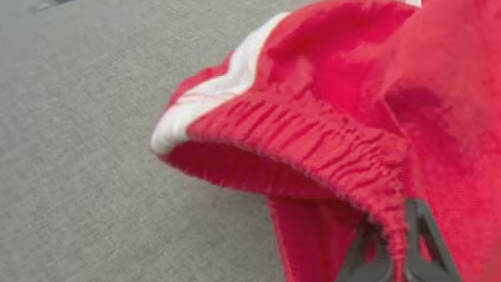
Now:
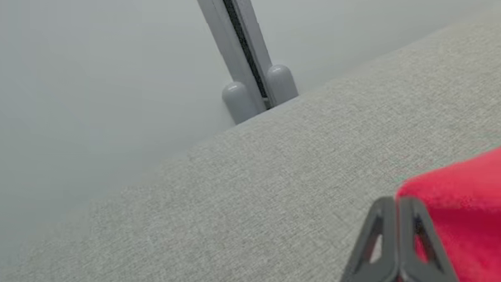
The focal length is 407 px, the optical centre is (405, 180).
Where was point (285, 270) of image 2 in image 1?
[4, 148]
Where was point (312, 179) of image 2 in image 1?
[68, 60]
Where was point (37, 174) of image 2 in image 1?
out of view
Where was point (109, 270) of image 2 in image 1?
out of view
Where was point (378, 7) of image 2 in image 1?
out of view
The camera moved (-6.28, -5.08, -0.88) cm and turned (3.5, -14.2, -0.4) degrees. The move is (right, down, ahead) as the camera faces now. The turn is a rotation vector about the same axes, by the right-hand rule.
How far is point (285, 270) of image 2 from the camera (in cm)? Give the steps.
Match in image 1: (4, 148)
Lens distortion: too large to triangulate
Depth by eye ≈ 21.4 cm
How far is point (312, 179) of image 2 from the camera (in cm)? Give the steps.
Match in image 1: (68, 60)
Lens distortion: too large to triangulate
Depth by eye ≈ 26.3 cm
